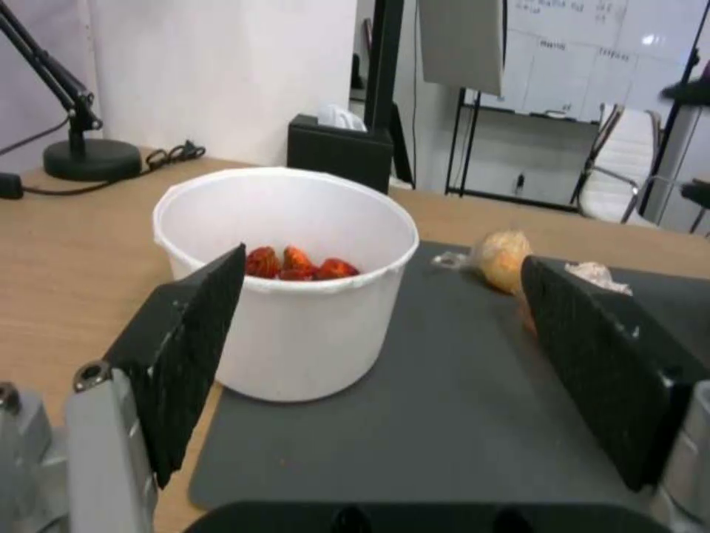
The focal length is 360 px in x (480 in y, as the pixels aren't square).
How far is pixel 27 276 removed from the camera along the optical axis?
1.211 feet

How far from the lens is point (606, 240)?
0.723m

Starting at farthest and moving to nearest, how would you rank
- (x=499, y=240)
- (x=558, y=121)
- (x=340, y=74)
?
(x=558, y=121) > (x=340, y=74) > (x=499, y=240)

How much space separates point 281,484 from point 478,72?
6.176 feet

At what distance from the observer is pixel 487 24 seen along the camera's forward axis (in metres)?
1.602

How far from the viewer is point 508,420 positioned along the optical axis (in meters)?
0.299

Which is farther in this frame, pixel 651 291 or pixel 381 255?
pixel 651 291

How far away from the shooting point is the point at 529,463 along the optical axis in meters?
0.266

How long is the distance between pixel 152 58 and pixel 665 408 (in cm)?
90.4

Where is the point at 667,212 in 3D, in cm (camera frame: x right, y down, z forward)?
(249.0, -31.9, 282.2)

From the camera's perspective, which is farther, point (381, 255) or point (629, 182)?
point (629, 182)

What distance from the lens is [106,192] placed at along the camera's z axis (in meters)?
0.566

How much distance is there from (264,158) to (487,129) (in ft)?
8.545

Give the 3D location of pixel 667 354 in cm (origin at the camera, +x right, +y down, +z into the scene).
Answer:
(6.6, 1.4, 7.5)

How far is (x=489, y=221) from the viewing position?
2.313 ft

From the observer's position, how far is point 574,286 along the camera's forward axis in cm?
9.6

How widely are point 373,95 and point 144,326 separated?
899 mm
